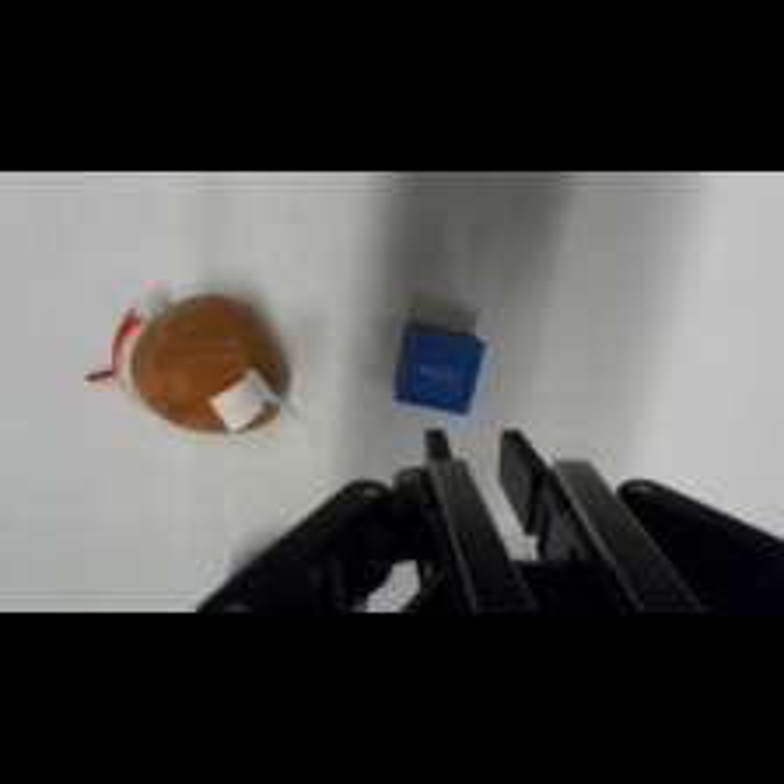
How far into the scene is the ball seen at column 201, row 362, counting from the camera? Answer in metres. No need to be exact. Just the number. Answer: 0.27
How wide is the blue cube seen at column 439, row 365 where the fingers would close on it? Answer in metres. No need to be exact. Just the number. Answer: 0.05
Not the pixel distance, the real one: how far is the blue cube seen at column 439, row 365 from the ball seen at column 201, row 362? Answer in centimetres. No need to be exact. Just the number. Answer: 16
